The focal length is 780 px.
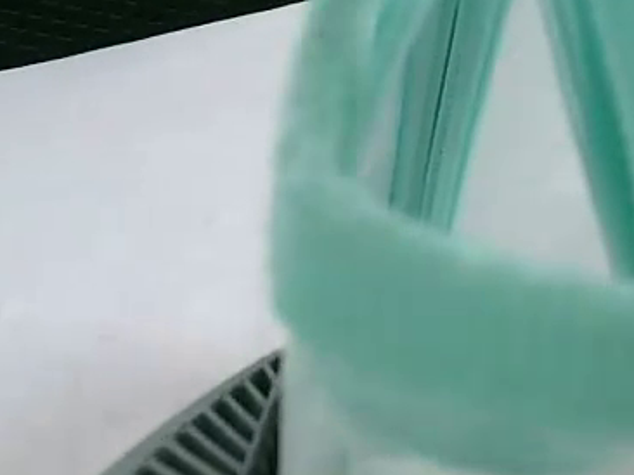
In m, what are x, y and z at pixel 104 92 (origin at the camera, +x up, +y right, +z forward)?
(0.083, -0.121, 0.451)

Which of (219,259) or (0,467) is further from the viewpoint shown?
(219,259)

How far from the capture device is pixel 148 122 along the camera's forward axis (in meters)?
0.43

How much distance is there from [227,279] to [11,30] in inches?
21.07

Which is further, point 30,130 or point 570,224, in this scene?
point 30,130

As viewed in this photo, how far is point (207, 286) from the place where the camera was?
1.108 feet

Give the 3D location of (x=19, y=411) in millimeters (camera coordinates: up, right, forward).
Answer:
(-65, -111, 302)

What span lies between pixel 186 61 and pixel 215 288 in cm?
18.6

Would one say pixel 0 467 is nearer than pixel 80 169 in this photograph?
Yes

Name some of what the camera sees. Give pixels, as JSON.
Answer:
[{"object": "pouch", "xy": [530, 344]}]

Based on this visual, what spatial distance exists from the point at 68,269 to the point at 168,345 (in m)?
0.07

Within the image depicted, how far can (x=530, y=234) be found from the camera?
338 mm

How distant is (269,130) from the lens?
0.41 metres

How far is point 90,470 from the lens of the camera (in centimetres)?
28.1

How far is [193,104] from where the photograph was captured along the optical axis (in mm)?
436

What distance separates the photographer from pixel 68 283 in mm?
347

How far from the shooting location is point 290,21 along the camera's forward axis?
49.3 centimetres

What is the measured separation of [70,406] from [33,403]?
0.01 metres
